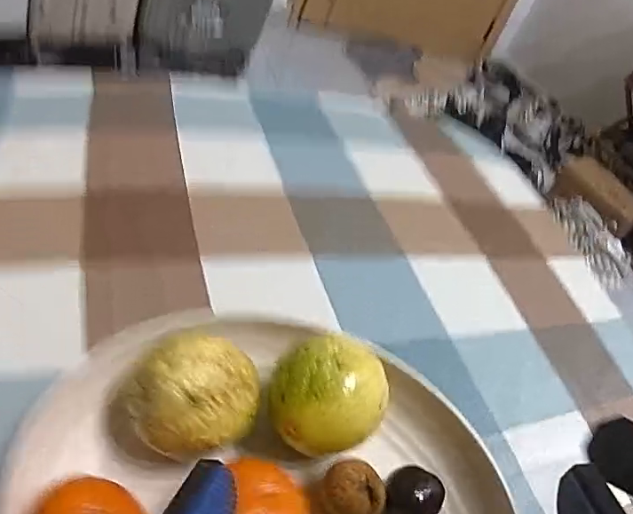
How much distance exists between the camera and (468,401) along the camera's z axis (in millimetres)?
306

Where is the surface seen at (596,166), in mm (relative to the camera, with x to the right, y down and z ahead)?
(909, -324, 1629)

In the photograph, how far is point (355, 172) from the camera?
45.2cm

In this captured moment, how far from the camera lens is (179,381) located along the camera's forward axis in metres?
0.20

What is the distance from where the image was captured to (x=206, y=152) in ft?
1.36

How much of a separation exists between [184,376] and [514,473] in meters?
0.19

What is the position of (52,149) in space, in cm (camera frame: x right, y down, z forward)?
(-19.6, -8.3, 36.7)

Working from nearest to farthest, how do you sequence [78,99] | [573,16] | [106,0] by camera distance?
[78,99]
[106,0]
[573,16]

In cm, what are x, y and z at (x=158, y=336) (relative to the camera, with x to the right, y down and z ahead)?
(-7.3, 3.4, 24.2)

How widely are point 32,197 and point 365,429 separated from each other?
0.26 m

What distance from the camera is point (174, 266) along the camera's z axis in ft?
1.05

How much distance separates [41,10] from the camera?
1.34 metres

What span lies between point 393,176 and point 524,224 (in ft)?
0.43

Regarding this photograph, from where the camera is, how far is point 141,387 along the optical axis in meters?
0.21

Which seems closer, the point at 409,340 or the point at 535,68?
the point at 409,340

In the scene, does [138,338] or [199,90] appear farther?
[199,90]

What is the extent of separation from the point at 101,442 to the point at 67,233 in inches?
5.75

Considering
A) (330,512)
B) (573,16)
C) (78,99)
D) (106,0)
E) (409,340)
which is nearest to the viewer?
(330,512)

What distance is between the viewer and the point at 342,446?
0.733 ft

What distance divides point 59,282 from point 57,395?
0.10 meters

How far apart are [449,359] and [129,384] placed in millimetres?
198

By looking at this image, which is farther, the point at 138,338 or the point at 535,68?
the point at 535,68

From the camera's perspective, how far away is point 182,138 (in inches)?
16.47
